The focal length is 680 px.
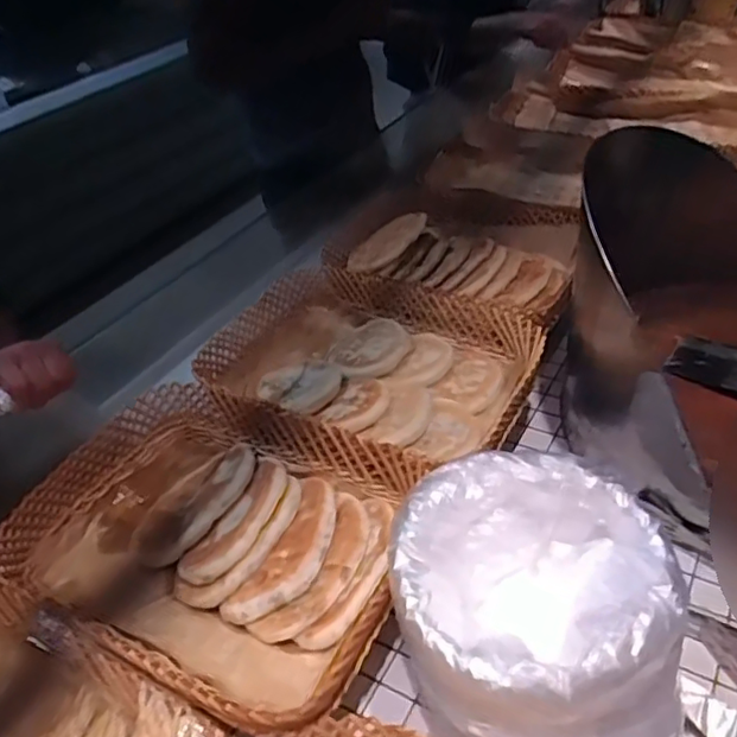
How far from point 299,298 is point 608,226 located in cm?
49.5

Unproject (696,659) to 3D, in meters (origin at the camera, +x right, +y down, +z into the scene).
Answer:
(0.317, 0.281, 0.653)

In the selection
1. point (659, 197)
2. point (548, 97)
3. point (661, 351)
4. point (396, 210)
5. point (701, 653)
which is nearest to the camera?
point (701, 653)

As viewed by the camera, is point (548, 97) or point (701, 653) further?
point (548, 97)

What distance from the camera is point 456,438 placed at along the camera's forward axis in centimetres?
81.1

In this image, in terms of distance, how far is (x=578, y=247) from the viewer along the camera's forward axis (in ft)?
3.14

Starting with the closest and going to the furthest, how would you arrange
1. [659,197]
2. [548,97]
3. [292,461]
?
[292,461]
[659,197]
[548,97]

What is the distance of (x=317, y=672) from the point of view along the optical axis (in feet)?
2.00

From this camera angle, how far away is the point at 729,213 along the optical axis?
1.05 meters

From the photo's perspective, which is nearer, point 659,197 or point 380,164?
point 659,197

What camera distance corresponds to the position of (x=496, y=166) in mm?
1436

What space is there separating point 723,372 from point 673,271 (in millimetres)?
299

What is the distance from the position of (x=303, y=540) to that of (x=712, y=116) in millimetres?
1282

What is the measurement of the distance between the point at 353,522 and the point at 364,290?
1.404 ft

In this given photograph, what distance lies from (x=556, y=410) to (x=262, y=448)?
41.2cm

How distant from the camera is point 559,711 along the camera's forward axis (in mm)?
470

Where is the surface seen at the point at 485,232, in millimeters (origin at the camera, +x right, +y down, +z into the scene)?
(204, -236, 1178)

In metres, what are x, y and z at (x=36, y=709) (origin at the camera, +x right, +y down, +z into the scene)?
(-0.300, 0.308, 0.612)

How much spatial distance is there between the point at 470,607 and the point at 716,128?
1227 mm

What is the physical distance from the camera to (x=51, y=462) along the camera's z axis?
79.5cm

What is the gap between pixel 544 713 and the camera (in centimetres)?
47.7

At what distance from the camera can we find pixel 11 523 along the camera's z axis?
0.71 metres

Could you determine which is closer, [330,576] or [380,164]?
[330,576]
